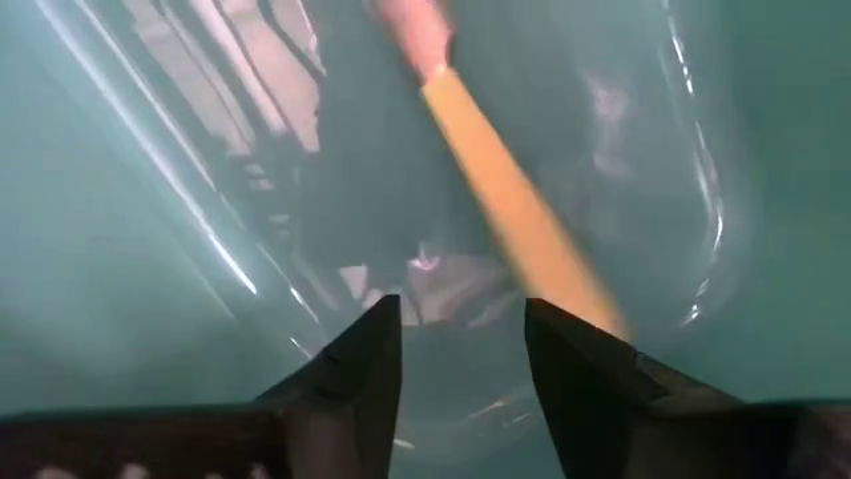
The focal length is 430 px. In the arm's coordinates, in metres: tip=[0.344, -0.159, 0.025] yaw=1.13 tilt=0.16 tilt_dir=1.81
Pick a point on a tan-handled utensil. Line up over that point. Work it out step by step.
Tan-handled utensil: at (512, 200)
Spot straight below the gripper: (458, 278)
Offset right in the image ≈ 0.015 m
Offset up in the image ≈ 0.025 m
Image right, in the arm's axes = (cos(yaw), sin(yaw)) = (cos(1.13), sin(1.13)) = (0.427, 0.904)
Image up, in the arm's axes = (-sin(yaw), cos(yaw)) = (-0.904, 0.427)
Move = offset right × image right + offset up × image up = 0.015 × (0.427, 0.904) + 0.025 × (-0.904, 0.427) = (-0.016, 0.024) m
Target = tip + move = (0.344, -0.159) + (-0.016, 0.024) = (0.328, -0.135) m
Length of the move = √((-0.016)² + 0.024²) = 0.029 m
Lined up before the move (within 0.02 m)? 0.029 ≥ 0.02, so no
